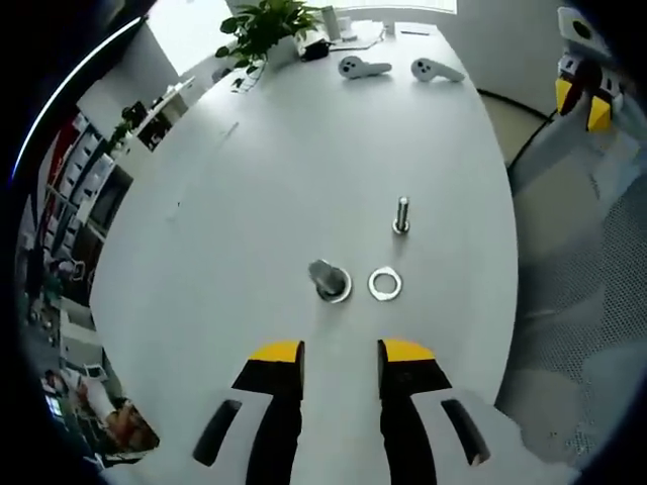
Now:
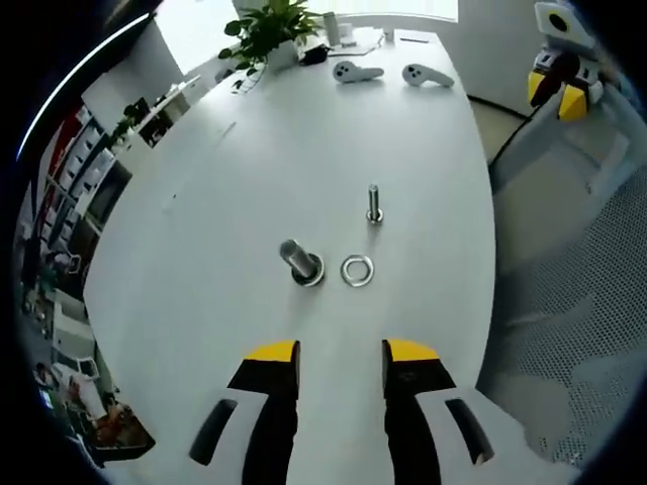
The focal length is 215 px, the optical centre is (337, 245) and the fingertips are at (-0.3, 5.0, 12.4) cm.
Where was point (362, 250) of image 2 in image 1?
[388, 261]
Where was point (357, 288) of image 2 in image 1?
[385, 302]
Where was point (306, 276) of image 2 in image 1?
[333, 293]
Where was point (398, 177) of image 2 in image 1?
[414, 179]
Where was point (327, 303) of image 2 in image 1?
[354, 317]
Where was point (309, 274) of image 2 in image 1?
[336, 291]
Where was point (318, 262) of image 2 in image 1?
[345, 278]
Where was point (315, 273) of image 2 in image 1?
[342, 289]
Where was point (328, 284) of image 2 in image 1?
[355, 298]
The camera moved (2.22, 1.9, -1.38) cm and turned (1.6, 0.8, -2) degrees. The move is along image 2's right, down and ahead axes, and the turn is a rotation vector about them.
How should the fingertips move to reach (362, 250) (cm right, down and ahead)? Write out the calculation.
Same point in image 1: (388, 261)
Lens distortion: small
Without the rotation = (388, 261) rotated by (-1.6, -0.8, 2) degrees = (384, 269)
Shift in x = 384 − 362 = 22 px
Pixels from centre = 384 − 337 = 47 px
Depth = (focal length × move right − pixels from centre × move ahead) ÷ shift = (215 × 2.22 − 47 × (-1.38)) ÷ 22 = (477.3 − (-64.86)) ÷ 22 = 542.16 ÷ 22 = 24.6 cm
Right of the camera = (x − centre x) × depth ÷ focal length = (362 − 337) × 24.6 ÷ 215 = 2.9 cm
Down from the camera = (y − centre y) × depth ÷ focal length = (250 − 245) × 24.6 ÷ 215 = 0.6 cm
Offset = (right, down, depth) − fingertips = (2.9, 0.6, 24.6) − (-0.3, 5.0, 12.4) = (3.2, -4.4, 12.2) cm
Between the fingers? no
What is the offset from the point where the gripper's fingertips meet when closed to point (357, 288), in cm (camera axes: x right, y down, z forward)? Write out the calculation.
Same point in image 1: (385, 302)
Lens distortion: too large to triangulate
Estimated depth ≈ 22.2 cm
Right of the camera = (x − centre x) × depth ÷ focal length = (357 − 337) × 22.2 ÷ 215 = 2.1 cm
Down from the camera = (y − centre y) × depth ÷ focal length = (288 − 245) × 22.2 ÷ 215 = 4.4 cm
Offset = (right, down, depth) − fingertips = (2.1, 4.4, 22.2) − (-0.3, 5.0, 12.4) = (2.4, -0.6, 9.8) cm
Between the fingers? no
